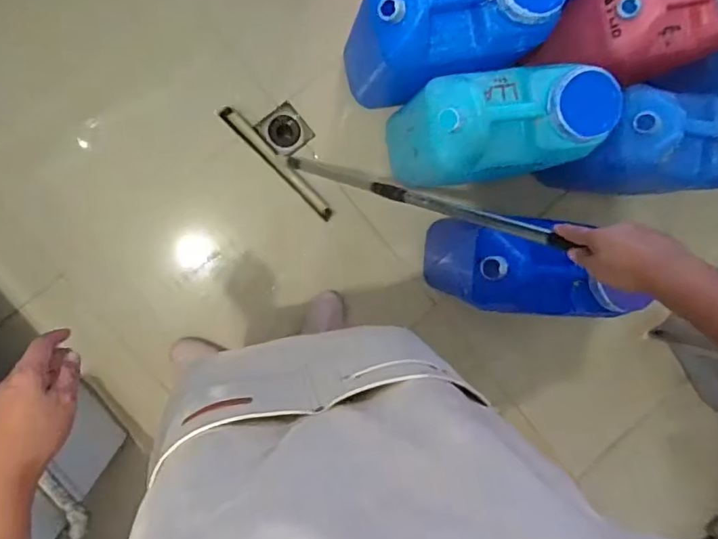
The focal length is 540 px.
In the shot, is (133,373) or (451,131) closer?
(451,131)

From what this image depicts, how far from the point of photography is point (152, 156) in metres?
1.63

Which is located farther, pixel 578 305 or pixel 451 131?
pixel 578 305

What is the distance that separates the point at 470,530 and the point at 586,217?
1.22m

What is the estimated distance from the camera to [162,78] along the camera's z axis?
5.119 feet

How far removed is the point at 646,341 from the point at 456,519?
1.34 meters

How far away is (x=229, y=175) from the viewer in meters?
1.72

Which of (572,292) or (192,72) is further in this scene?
(192,72)

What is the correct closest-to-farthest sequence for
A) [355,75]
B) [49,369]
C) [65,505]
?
[49,369], [65,505], [355,75]

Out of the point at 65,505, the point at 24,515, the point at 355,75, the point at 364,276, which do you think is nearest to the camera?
the point at 24,515

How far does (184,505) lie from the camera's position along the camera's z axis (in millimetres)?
340

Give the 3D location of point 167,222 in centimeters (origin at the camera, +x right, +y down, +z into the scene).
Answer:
(-59.7, -15.0, 167.2)

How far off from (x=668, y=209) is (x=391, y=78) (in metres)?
0.83

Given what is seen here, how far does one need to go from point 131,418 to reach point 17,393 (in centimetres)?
83.5

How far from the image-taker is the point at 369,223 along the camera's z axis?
1253 millimetres

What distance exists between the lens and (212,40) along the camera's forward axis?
61.02 inches

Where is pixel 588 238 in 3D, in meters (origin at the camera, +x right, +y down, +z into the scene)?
(0.236, -0.034, 0.551)

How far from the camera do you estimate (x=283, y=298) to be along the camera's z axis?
4.097 ft

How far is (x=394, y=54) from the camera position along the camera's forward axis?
88.1 centimetres

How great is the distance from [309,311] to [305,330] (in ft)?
0.14

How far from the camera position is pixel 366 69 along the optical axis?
3.574ft

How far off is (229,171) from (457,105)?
103.5 cm

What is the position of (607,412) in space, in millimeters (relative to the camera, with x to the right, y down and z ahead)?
(661, 376, 1450)
